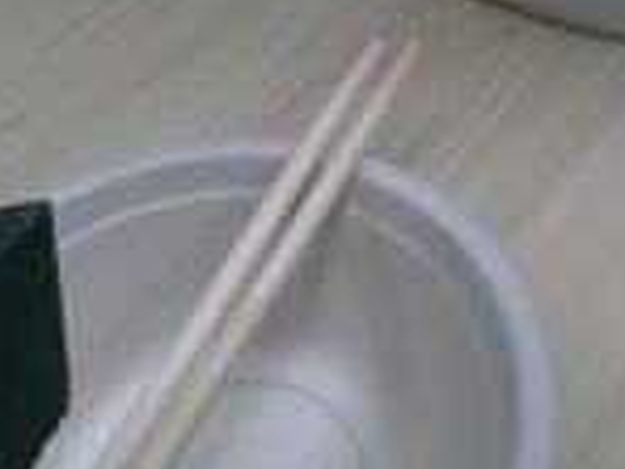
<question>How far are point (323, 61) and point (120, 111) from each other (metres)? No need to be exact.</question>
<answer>About 0.07 m.</answer>
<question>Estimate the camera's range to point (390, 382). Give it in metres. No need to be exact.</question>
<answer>About 0.21 m.</answer>
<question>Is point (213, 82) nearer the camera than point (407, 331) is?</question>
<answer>No.</answer>
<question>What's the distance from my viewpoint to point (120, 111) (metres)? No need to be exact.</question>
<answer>About 0.29 m.</answer>
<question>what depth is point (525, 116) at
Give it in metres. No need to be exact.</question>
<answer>About 0.26 m.</answer>
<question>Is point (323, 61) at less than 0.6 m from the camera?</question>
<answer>Yes.</answer>
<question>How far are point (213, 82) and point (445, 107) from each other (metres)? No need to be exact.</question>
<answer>About 0.08 m.</answer>
